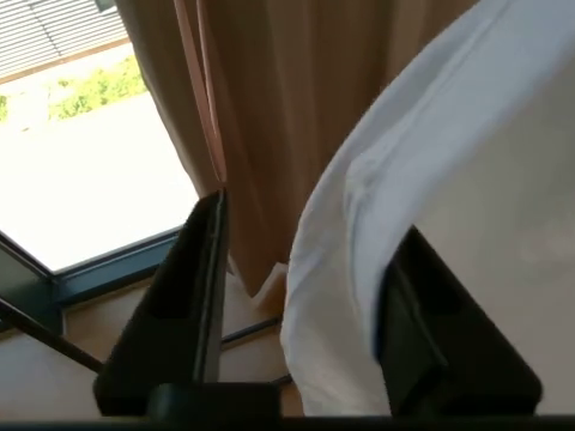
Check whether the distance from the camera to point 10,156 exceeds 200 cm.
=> nope
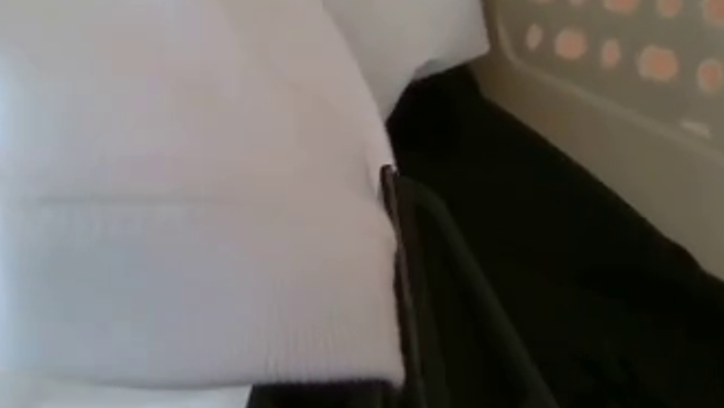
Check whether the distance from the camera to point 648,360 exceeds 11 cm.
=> yep
